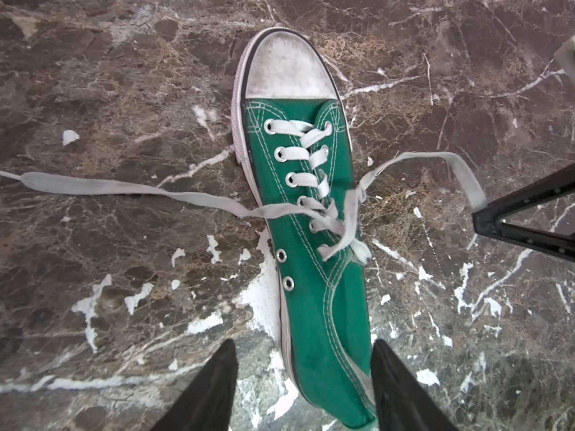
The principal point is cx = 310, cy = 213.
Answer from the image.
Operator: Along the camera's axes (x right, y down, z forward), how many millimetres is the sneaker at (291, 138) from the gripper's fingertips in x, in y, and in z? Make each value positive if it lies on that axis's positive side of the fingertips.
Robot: (-6, -100, 70)
